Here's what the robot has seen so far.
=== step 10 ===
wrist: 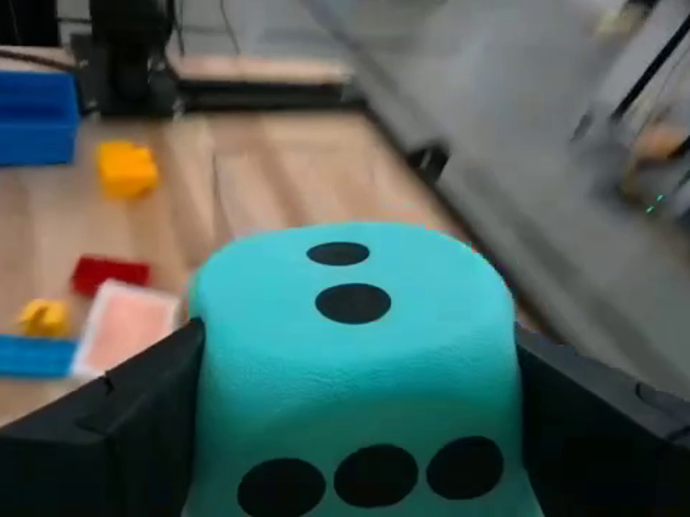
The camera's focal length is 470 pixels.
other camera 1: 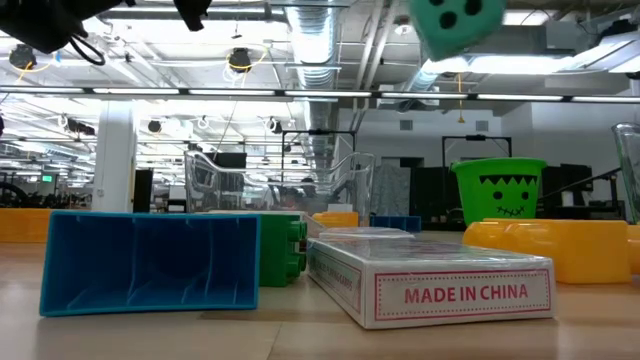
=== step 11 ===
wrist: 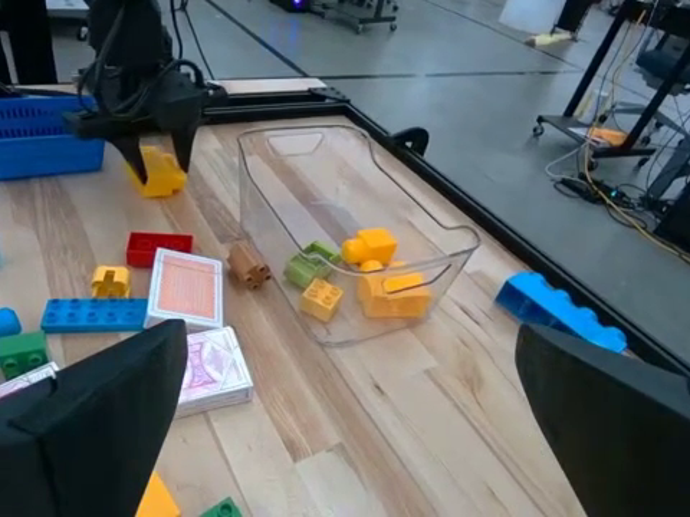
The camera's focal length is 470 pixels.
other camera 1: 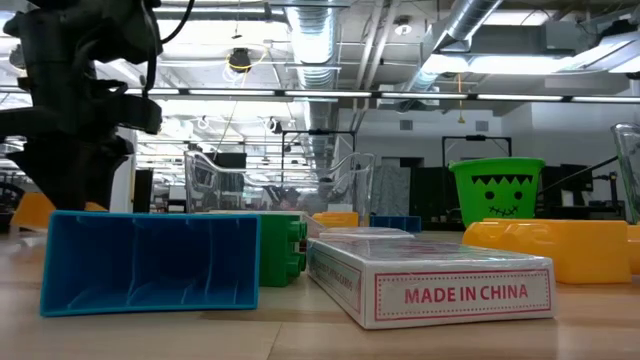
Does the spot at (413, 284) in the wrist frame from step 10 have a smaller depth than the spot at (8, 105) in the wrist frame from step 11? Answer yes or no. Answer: yes
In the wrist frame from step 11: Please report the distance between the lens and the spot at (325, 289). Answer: 41.1 cm
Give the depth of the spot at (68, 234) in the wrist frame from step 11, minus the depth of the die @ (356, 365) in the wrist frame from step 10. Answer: 39.2 cm
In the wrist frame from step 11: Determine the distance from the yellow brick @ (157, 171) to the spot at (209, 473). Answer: 37.1 cm
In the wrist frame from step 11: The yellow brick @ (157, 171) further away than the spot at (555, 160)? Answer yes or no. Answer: no
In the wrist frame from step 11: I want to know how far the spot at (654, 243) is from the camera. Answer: 276.4 cm
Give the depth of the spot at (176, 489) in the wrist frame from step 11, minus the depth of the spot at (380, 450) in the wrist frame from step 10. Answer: 22.7 cm
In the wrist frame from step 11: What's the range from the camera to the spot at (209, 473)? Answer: 33.0 cm
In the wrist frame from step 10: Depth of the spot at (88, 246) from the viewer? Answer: 44.7 cm
